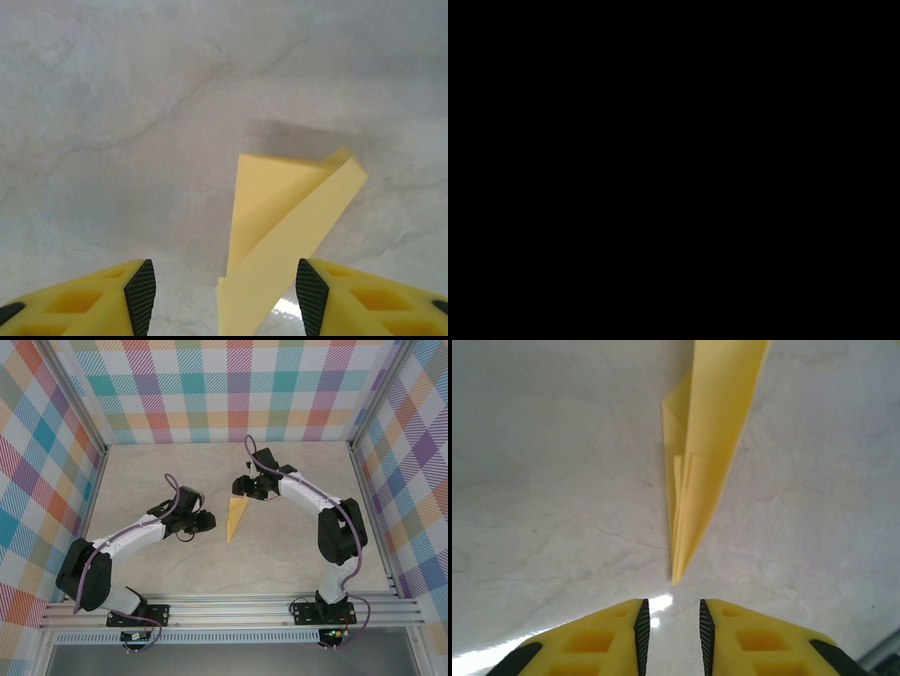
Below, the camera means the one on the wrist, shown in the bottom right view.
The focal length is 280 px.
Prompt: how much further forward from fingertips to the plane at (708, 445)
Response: Approx. 14.0 cm.

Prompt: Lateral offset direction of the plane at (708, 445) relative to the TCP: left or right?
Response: Right.

